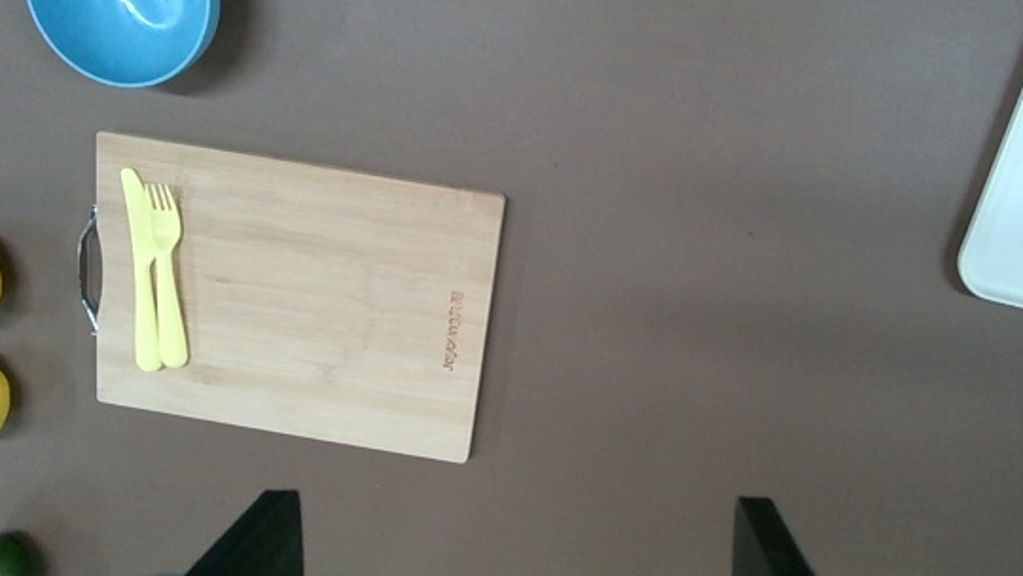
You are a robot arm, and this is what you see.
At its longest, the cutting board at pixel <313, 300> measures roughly 0.344 m.
